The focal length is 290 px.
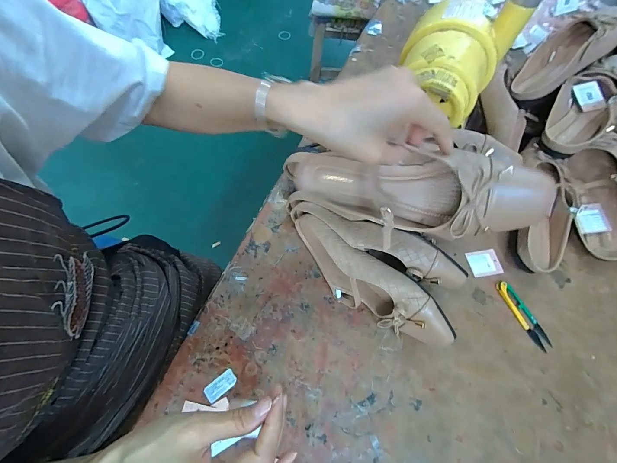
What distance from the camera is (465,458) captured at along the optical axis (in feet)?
1.165

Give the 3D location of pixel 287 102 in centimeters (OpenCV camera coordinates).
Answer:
(-1.8, -10.9, 24.8)

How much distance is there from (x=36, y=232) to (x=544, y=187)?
1.408ft

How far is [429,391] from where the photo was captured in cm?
38.6

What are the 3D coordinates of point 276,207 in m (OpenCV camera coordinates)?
(-0.052, -0.040, 0.478)

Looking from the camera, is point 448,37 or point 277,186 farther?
point 277,186

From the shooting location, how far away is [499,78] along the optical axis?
0.462 meters

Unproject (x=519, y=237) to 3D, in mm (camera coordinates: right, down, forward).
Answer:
(311, 9, 433)

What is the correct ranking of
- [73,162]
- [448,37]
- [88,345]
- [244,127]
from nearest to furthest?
1. [244,127]
2. [88,345]
3. [448,37]
4. [73,162]

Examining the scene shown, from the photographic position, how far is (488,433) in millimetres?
367

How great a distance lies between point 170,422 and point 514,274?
0.485 metres

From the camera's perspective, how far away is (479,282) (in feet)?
1.464

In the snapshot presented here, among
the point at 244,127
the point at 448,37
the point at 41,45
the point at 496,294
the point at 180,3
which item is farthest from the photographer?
the point at 180,3

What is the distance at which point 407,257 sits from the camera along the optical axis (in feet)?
1.231

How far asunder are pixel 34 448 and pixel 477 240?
62.7cm

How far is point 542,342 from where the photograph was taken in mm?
413

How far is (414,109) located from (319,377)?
0.331 m

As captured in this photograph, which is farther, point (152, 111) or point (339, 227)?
point (339, 227)

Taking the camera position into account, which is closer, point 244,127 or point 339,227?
point 244,127

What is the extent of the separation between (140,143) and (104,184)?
0.219 metres

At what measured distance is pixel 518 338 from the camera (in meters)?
0.415

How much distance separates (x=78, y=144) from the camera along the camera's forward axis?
118.4 cm

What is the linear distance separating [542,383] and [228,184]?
117.7cm
